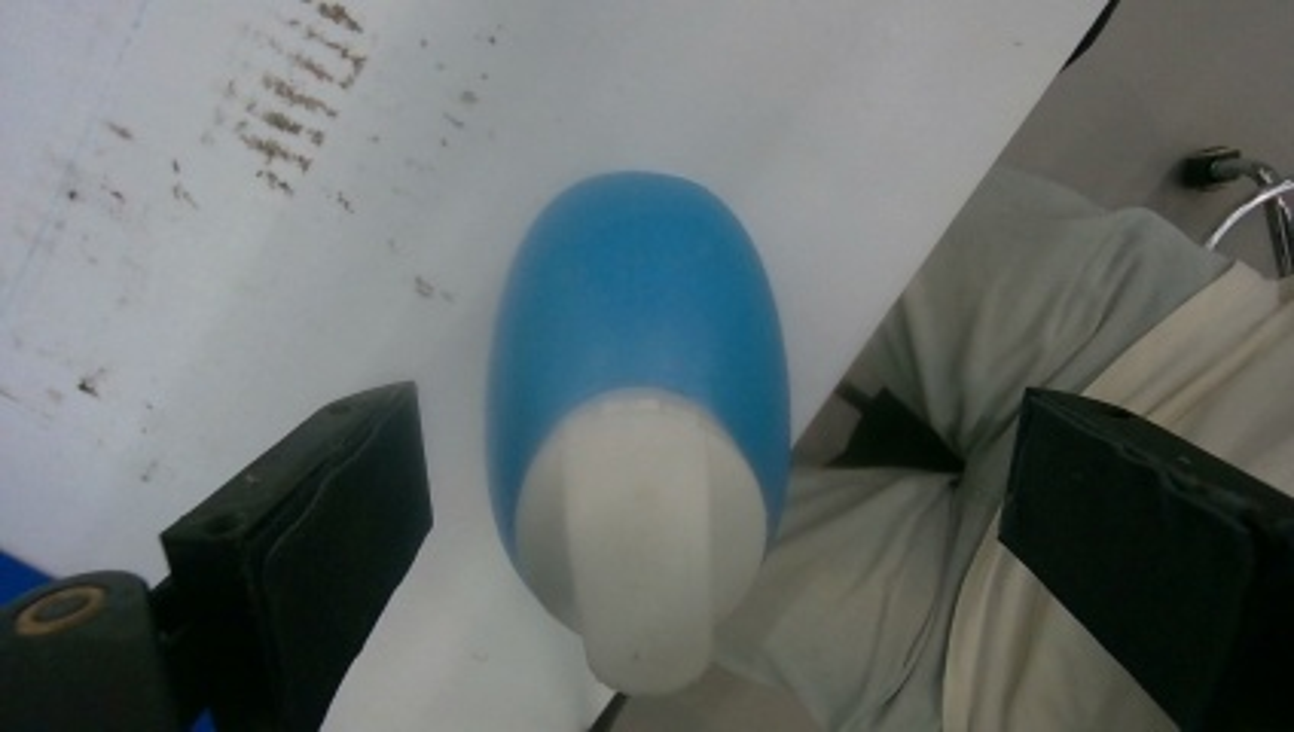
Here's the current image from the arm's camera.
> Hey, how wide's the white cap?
~32mm.
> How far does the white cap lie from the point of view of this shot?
~78mm.
